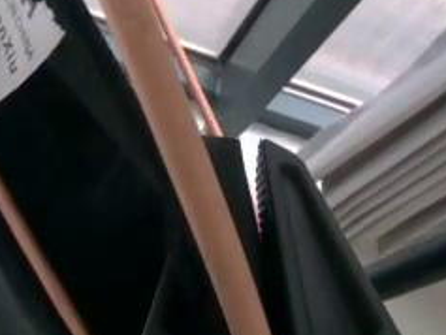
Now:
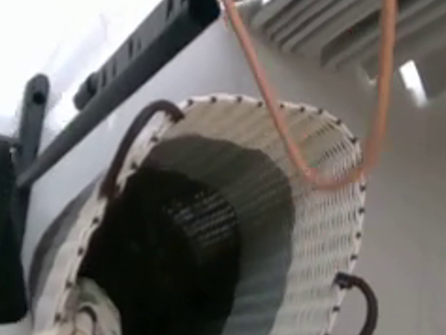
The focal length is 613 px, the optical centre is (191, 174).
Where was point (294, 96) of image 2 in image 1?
hidden
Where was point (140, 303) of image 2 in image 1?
out of view
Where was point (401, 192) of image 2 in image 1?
out of view
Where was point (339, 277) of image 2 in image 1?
out of view
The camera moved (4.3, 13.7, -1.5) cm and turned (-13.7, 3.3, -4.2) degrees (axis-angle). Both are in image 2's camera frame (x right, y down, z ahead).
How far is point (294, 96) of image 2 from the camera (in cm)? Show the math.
Same point in image 1: hidden, so can't triangulate
Depth by eye ≈ 148.7 cm
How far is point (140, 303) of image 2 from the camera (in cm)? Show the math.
Same point in image 1: out of view, so can't triangulate
Depth by eye ≈ 120.5 cm
